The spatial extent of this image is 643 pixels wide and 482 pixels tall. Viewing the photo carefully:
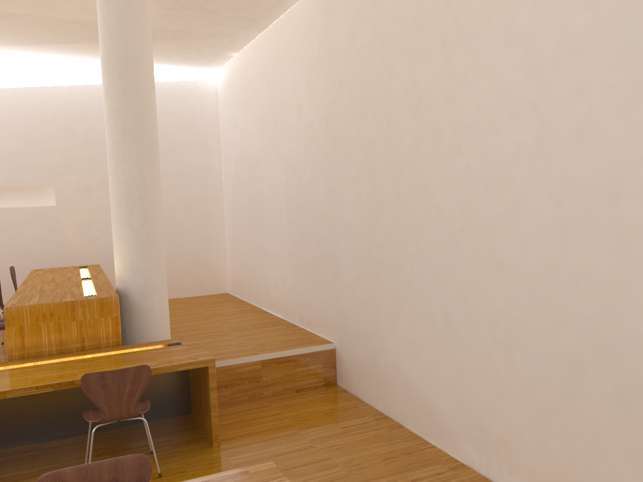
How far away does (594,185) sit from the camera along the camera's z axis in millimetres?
2395

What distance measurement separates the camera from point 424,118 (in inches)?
137

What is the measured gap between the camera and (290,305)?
5.91 meters

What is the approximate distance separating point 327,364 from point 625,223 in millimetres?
3114

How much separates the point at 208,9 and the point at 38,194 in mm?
3713

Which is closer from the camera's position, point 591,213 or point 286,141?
point 591,213

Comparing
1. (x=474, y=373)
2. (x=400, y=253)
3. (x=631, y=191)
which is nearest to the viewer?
(x=631, y=191)

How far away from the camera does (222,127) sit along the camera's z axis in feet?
26.1

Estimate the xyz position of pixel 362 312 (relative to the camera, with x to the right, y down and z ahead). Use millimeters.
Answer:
(322, 567, 4432)

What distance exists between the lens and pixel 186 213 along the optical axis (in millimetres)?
7977

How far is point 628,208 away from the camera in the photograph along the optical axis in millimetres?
2257

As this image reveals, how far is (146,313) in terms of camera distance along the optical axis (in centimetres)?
469

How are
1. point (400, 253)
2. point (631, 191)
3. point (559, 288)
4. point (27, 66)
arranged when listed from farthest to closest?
point (27, 66) → point (400, 253) → point (559, 288) → point (631, 191)

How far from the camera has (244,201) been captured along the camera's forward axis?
23.7 feet

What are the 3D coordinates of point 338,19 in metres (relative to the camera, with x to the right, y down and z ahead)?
(0.14, -1.77, 4.46)

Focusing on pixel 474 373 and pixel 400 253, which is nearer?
pixel 474 373

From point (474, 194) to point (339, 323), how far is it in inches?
82.6

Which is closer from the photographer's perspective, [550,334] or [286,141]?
[550,334]

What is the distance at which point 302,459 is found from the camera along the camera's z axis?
3.50 meters

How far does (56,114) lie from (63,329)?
424cm

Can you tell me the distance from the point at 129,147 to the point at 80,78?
3.61 metres

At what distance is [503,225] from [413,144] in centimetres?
96

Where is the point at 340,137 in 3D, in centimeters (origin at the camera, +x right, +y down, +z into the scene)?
(16, -85, 457)
